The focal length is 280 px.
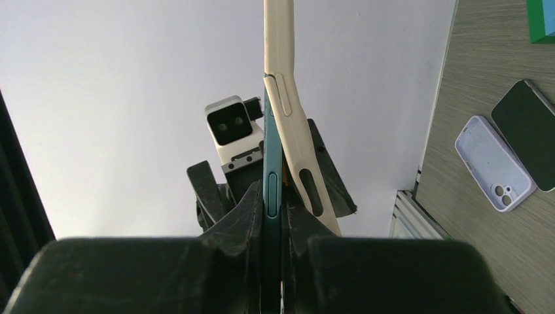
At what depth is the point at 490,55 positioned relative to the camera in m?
0.442

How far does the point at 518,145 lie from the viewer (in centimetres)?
38.6

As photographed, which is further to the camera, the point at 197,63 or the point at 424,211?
the point at 424,211

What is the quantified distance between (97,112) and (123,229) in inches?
12.71

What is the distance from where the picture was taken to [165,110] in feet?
2.104

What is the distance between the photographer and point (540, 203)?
36.6 centimetres

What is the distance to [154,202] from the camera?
73.1 cm

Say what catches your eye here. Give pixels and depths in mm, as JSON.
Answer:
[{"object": "teal phone", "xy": [271, 163], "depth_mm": 114}, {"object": "cream phone case", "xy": [292, 125], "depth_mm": 111}]

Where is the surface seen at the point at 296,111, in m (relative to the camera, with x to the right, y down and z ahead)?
(0.007, -0.018, 0.111)

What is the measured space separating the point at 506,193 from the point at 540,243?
0.248ft

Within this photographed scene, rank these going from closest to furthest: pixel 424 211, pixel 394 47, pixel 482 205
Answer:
1. pixel 482 205
2. pixel 394 47
3. pixel 424 211

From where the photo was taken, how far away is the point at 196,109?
25.38 inches

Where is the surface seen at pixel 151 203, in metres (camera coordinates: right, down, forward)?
(-0.331, 0.117, 0.731)

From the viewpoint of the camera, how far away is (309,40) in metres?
0.603

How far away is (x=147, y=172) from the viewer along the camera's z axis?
0.697m

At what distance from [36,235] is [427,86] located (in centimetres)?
106.2

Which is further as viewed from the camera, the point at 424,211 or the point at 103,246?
the point at 424,211

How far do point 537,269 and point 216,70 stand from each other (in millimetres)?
634
